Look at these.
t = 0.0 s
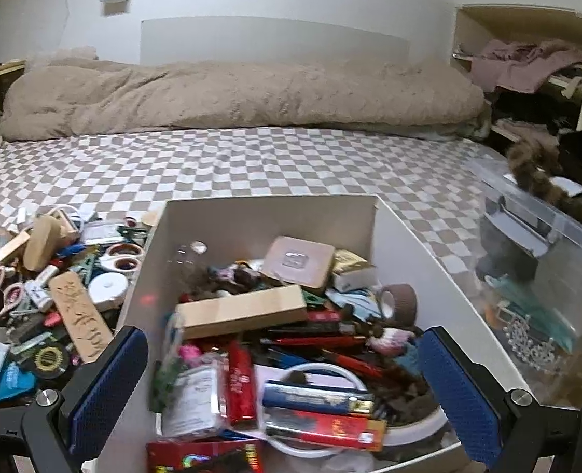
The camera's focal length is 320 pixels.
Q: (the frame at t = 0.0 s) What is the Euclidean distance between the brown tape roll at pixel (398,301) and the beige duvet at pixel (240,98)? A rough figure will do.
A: 86 centimeters
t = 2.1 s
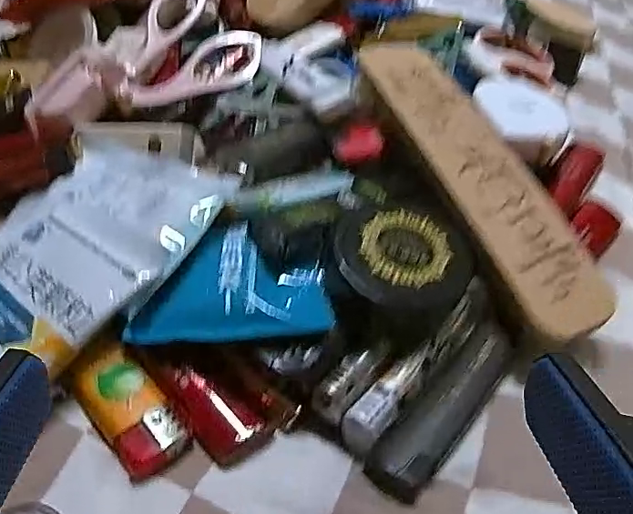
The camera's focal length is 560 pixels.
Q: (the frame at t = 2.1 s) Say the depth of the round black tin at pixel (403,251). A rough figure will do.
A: 18 centimeters
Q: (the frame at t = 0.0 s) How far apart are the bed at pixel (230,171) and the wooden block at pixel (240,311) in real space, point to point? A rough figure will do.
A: 48 centimeters
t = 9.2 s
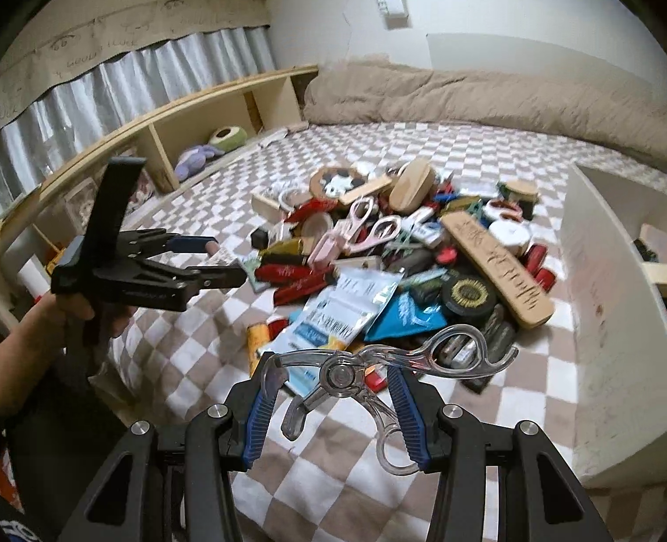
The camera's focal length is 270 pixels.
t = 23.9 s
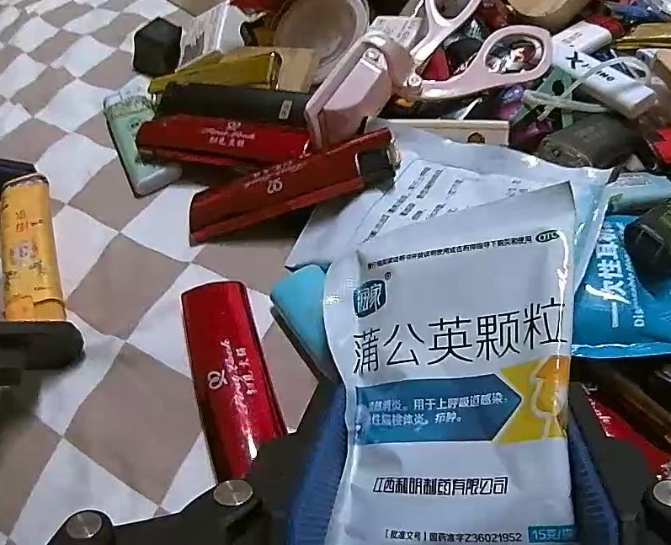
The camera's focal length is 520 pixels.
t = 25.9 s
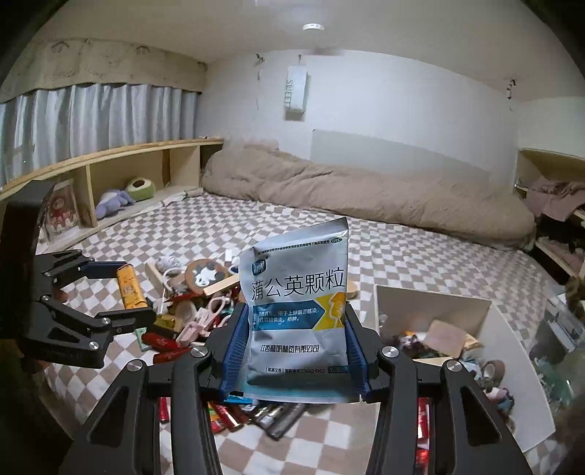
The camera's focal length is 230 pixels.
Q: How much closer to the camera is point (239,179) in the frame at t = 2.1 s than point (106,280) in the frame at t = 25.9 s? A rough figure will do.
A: 22 centimeters
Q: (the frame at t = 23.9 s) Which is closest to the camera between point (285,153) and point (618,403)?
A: point (618,403)
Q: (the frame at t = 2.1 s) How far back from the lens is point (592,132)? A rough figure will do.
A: 30 centimeters
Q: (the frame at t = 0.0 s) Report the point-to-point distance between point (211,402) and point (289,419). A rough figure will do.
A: 6 centimeters
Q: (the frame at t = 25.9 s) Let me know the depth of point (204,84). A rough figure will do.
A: 122 centimeters
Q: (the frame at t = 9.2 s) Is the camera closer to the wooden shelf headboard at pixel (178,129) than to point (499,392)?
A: no
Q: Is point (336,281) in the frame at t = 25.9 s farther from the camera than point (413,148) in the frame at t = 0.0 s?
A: no
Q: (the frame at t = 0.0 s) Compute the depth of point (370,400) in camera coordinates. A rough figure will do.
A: 19 centimeters
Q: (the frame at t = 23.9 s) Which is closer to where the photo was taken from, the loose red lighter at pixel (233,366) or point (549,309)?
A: point (549,309)
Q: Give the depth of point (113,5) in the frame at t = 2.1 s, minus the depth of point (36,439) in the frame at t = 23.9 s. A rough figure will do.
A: 16 centimeters
